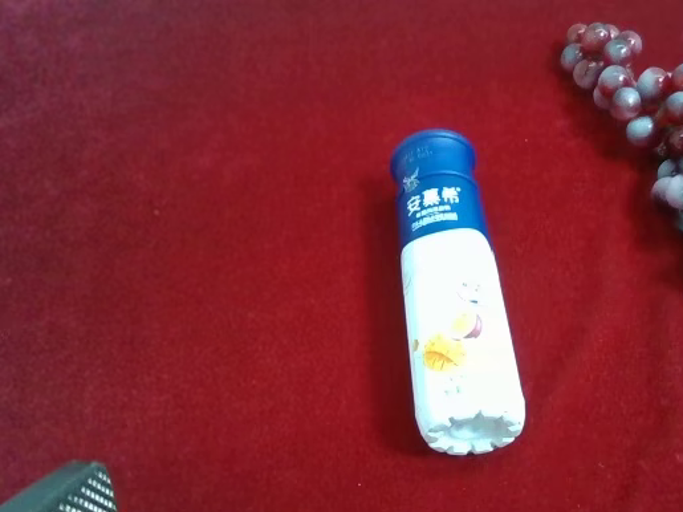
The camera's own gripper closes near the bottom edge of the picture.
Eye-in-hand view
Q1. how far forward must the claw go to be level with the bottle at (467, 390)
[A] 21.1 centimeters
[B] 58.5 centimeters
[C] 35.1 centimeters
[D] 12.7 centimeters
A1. [A]

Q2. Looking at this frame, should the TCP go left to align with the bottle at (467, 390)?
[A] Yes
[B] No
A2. [B]

